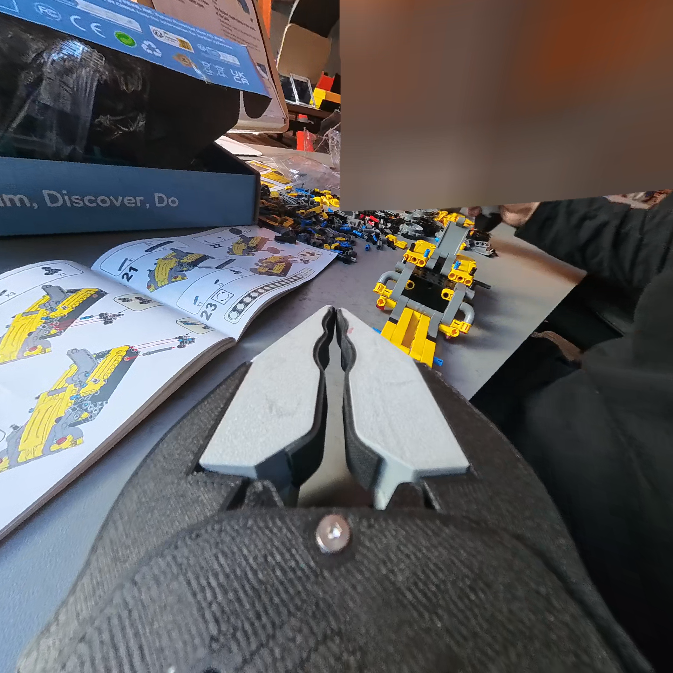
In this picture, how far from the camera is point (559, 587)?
4.6 centimeters.

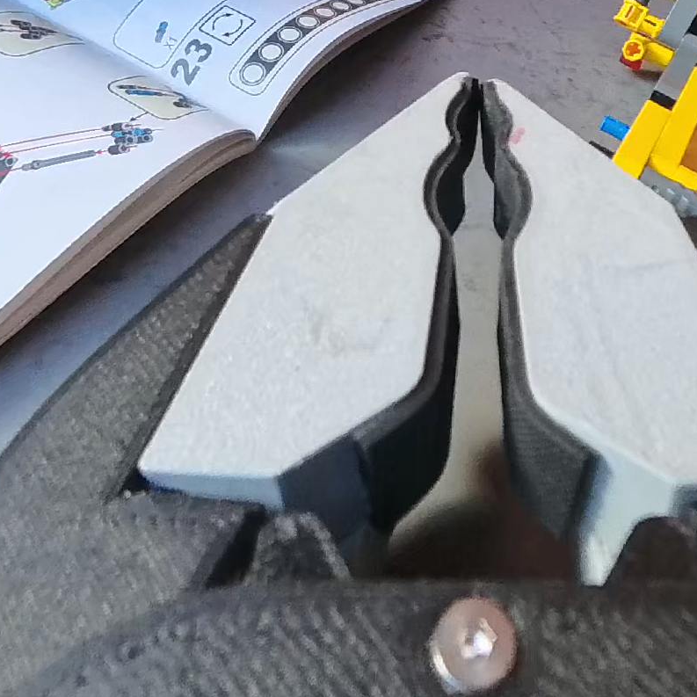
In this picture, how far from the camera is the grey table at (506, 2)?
23.5 centimeters.

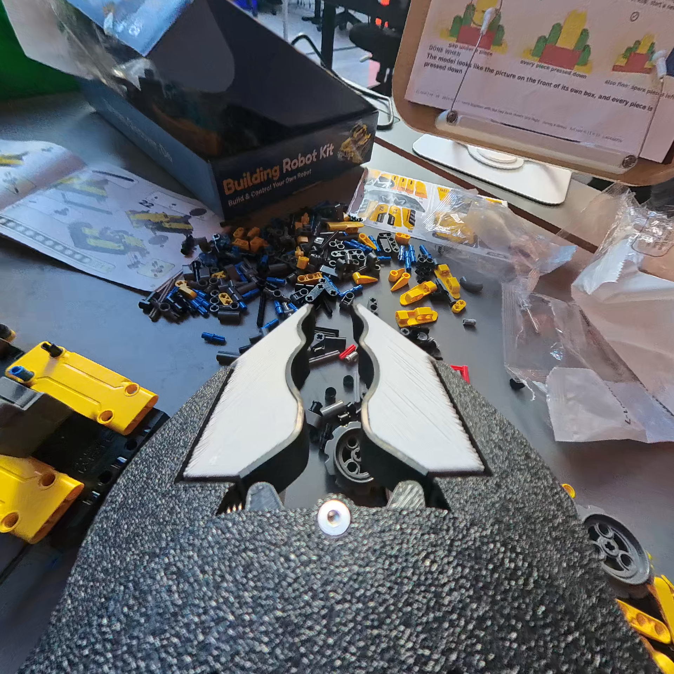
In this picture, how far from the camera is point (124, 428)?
14.0 centimeters.

